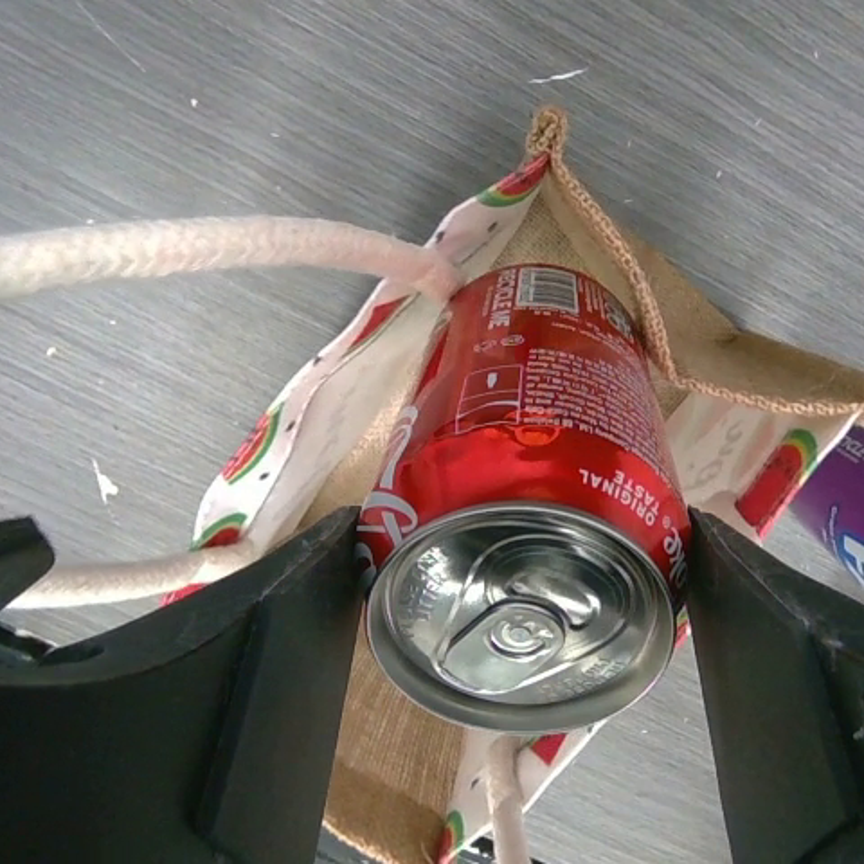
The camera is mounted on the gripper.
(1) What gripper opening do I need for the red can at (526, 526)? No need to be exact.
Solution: The real width of the red can at (526, 526) is roughly 0.06 m.
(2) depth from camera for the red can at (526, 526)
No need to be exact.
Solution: The red can at (526, 526) sits 0.11 m from the camera.
